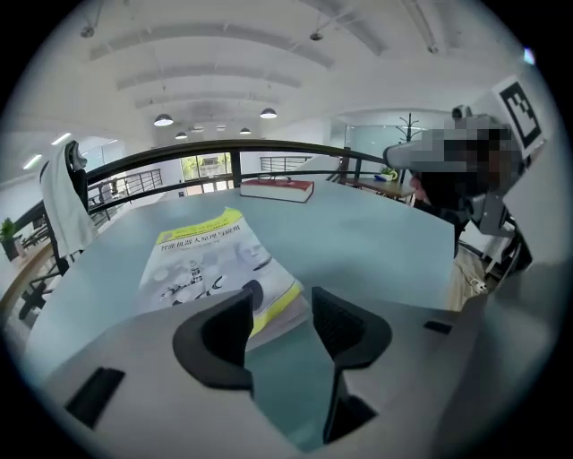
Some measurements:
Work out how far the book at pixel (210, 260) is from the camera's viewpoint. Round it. It's roughly 18 centimeters from the lens.
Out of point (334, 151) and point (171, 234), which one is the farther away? That's point (334, 151).
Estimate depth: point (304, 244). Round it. It's about 26 centimeters away.
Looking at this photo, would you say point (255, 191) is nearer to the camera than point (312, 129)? yes
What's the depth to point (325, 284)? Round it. Roughly 17 centimeters from the viewpoint.
